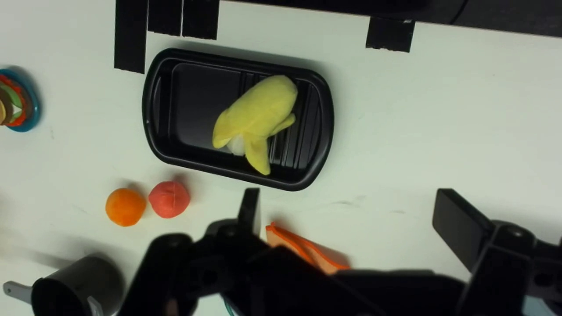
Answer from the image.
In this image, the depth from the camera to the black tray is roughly 17.3 inches.
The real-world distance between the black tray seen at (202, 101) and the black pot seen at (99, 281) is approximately 13.1 inches.
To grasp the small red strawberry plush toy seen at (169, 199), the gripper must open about 2.1 inches.
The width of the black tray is 6.0 inches.
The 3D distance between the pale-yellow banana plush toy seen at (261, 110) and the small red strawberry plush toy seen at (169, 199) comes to 7.4 inches.
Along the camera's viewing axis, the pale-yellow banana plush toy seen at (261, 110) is 14.1 inches out.
